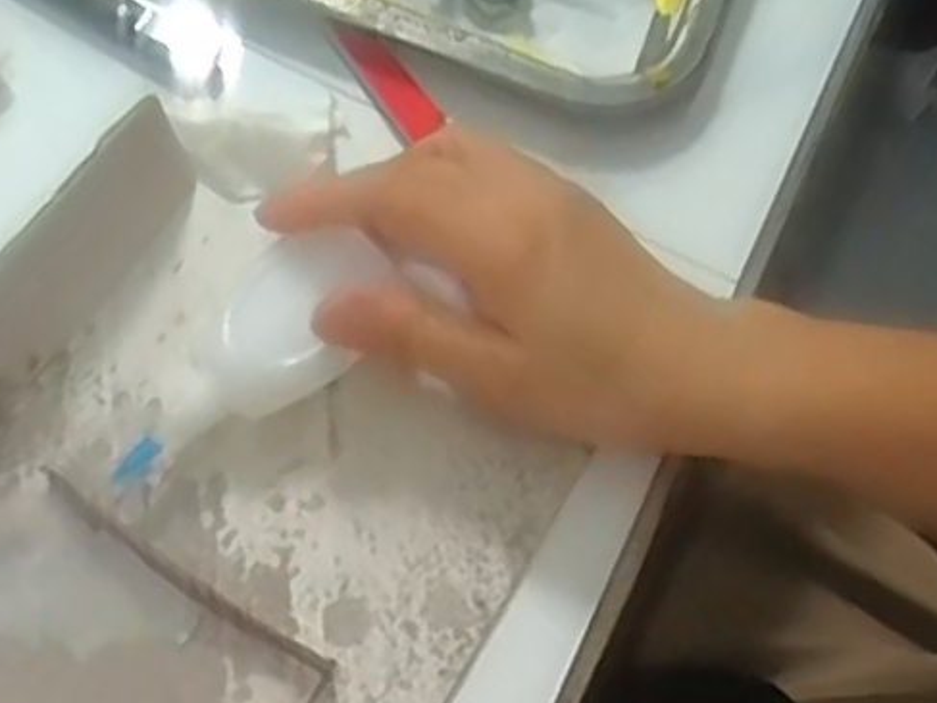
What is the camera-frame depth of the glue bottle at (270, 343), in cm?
35.3
